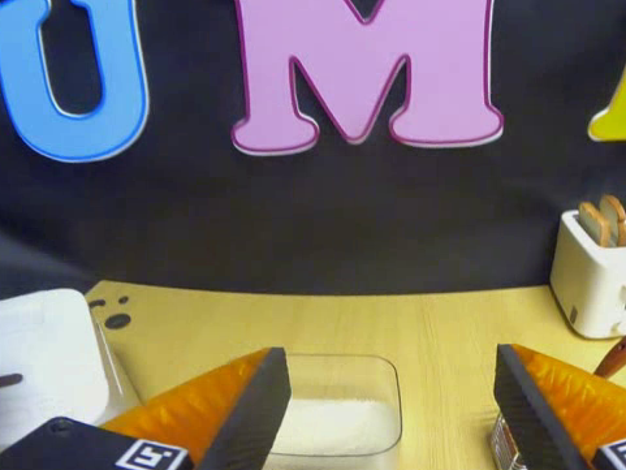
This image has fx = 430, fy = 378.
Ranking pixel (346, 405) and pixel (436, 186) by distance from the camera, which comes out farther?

Pixel (436, 186).

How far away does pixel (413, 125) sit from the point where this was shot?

50.2 centimetres.

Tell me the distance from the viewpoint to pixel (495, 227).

62.2 centimetres.

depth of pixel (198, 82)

49.6 centimetres.

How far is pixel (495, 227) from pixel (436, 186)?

13.7 centimetres.

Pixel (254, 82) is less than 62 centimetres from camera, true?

Yes.

